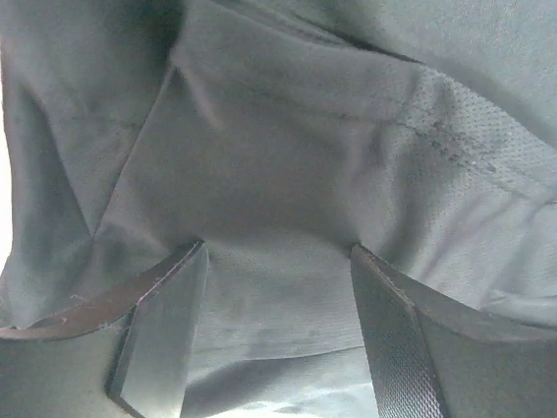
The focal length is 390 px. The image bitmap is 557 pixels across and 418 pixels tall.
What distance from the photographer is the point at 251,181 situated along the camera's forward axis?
132mm

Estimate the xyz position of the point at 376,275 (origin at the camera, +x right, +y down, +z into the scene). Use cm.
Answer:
(2.8, 1.9, 11.0)

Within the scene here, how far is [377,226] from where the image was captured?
0.469 feet

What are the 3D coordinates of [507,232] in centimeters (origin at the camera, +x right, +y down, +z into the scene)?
(8.8, 0.9, 14.7)

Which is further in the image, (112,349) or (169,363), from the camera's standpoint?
(169,363)

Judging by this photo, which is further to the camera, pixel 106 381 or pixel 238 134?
pixel 238 134

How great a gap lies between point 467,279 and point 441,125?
0.075 meters

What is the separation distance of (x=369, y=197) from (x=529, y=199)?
0.058 m

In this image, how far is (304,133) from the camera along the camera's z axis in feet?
0.410

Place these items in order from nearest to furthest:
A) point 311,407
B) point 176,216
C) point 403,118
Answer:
point 403,118 → point 176,216 → point 311,407

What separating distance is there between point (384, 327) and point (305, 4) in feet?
0.295

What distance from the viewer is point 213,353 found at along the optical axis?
0.596 ft

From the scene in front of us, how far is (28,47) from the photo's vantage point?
0.355ft

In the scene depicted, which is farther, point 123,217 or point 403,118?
point 123,217

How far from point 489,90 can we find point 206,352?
0.157 meters

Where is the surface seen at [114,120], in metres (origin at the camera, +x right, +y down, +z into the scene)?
(-0.054, -0.029, 0.125)

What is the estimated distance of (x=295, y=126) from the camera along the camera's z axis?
12.4 cm

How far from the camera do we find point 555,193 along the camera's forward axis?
137 mm

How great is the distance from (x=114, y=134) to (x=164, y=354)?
73 mm

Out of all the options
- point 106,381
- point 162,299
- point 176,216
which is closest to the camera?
point 106,381

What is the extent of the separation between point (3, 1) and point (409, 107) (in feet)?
0.382

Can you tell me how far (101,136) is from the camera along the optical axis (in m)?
0.128

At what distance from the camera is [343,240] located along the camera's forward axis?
0.146 meters
